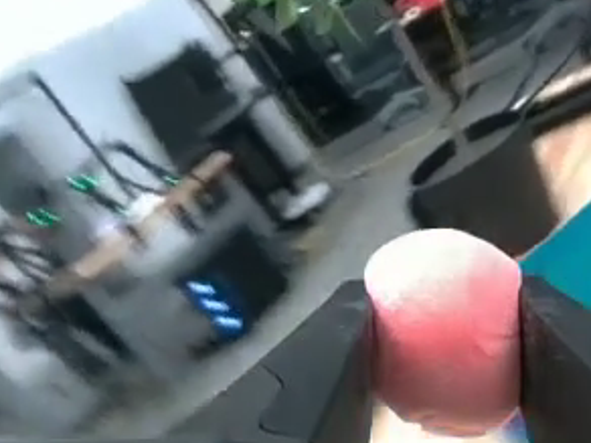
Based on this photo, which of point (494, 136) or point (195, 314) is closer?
point (494, 136)

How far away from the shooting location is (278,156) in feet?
15.843

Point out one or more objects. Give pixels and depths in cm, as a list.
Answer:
- pink ball [444,326]: 9.4 cm

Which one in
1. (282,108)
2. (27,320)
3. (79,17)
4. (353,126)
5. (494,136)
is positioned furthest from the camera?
(353,126)

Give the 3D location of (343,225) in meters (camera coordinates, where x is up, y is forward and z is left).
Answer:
(-0.024, 4.271, -0.321)

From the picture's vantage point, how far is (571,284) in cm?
39.6

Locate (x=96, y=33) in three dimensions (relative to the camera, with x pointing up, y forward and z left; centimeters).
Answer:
(121.2, 433.9, 126.0)

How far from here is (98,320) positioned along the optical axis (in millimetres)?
3586

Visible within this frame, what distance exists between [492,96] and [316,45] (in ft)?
5.582

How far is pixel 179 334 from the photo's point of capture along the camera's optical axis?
378.0 centimetres

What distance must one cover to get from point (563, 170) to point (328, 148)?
4.764m

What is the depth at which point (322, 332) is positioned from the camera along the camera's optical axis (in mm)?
84

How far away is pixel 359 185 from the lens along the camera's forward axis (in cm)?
481.7

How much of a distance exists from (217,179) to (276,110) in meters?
0.912

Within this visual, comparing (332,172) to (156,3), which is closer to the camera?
(156,3)

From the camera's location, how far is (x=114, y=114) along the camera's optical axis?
4305mm

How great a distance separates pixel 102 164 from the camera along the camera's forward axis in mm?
4160

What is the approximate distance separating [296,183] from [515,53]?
185.9cm
